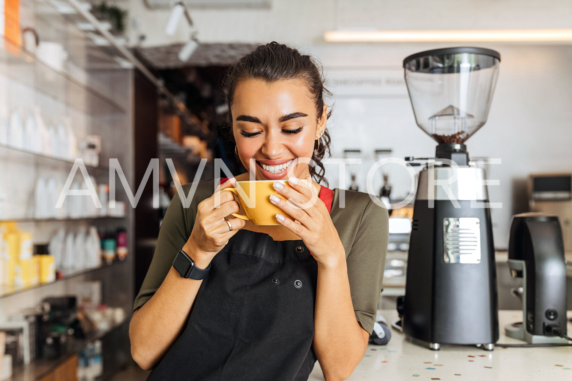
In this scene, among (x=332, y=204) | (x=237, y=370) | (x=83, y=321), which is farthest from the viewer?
(x=83, y=321)

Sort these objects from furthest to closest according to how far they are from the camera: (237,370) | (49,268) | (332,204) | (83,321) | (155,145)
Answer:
(155,145), (83,321), (49,268), (332,204), (237,370)

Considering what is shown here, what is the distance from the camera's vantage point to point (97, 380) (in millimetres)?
3006

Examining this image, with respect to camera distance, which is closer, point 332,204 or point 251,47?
point 332,204

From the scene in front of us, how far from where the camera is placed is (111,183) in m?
3.48

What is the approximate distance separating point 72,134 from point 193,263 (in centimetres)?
237

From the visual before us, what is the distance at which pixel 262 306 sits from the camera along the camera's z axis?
33.2 inches

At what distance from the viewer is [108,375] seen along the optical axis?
3.28 metres

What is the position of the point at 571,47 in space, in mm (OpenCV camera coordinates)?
(2448, -1226, 3814)

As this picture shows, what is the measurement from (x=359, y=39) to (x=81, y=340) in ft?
9.50

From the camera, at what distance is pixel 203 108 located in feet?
18.7

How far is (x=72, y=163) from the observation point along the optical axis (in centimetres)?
279

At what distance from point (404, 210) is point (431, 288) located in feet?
8.15

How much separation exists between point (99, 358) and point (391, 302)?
199cm

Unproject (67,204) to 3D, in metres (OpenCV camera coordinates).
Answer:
(-1.32, 0.09, 2.70)

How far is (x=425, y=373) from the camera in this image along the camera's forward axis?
0.93m

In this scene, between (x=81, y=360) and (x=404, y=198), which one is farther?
(x=404, y=198)

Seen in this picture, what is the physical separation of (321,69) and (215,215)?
57 centimetres

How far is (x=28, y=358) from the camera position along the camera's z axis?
215 cm

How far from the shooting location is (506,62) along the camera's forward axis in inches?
152

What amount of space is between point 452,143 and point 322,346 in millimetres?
646

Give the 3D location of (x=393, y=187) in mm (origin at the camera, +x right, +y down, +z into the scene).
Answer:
(925, -23, 3812)

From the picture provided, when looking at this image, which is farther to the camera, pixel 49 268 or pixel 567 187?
pixel 567 187
